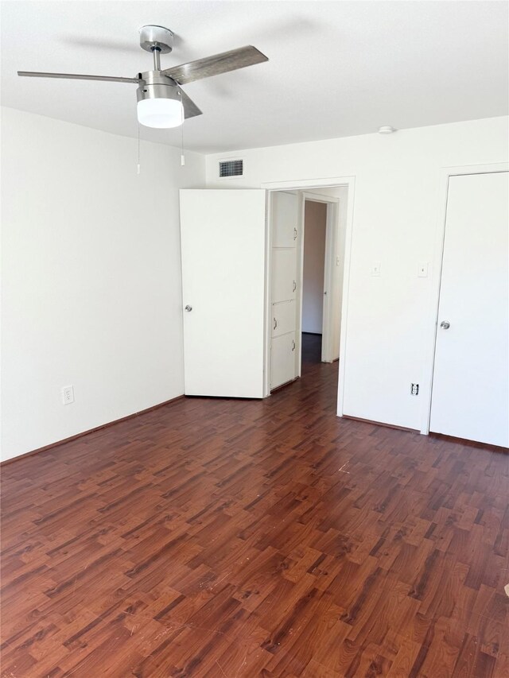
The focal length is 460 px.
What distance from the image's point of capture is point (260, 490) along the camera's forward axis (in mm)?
2914

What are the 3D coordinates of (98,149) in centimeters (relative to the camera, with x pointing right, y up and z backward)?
(-123, 149, -360)

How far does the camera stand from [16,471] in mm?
3139

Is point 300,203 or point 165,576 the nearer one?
point 165,576

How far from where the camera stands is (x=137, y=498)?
281 cm

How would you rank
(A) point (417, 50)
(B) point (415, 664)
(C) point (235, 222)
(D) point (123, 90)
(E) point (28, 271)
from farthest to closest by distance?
(C) point (235, 222) → (E) point (28, 271) → (D) point (123, 90) → (A) point (417, 50) → (B) point (415, 664)

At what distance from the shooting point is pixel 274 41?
6.70ft

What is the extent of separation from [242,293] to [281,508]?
2.32 m

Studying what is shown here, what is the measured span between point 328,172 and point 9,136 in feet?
8.10

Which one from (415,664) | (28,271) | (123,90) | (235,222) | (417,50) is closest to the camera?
(415,664)

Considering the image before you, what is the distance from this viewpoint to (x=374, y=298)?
390 cm

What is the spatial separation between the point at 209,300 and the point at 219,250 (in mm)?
494

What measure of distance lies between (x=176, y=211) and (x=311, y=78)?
2235mm

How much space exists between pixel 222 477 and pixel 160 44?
2.48 meters

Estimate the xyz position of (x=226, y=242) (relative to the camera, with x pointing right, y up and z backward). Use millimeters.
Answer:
(-275, 936, -4430)

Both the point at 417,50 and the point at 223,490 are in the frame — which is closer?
the point at 417,50

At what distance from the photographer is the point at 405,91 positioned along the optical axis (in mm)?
2684

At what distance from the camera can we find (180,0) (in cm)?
170

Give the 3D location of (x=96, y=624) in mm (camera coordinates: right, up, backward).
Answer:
(-647, -1171, -1868)

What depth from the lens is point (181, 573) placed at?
216 cm

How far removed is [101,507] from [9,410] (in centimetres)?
108

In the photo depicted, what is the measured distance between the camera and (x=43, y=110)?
307 cm

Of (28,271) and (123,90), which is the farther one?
(28,271)
